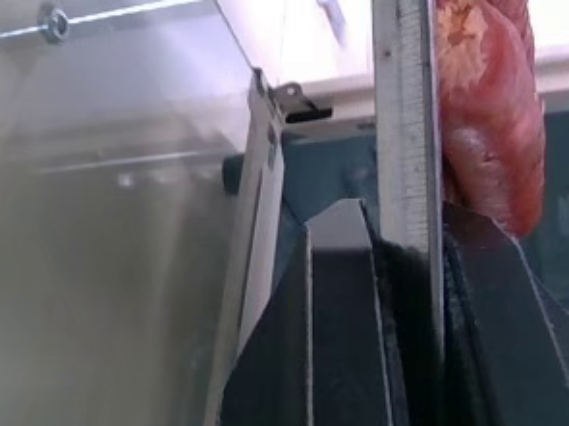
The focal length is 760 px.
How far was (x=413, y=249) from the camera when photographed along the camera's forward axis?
0.238ft

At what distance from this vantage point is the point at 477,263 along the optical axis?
0.233 feet

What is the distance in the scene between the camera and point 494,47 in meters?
0.099

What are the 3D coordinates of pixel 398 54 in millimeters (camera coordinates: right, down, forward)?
(12, -17, 80)

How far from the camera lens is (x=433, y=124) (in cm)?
7.6

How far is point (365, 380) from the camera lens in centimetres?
6.2

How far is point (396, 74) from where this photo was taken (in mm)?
79

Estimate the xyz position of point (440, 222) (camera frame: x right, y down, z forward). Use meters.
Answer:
(0.015, 0.001, 0.073)

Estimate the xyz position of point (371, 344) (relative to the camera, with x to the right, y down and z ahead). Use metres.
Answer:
(0.007, 0.011, 0.064)

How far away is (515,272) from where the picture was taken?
7.0 cm

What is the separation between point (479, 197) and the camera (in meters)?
0.111

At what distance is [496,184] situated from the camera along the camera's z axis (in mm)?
110
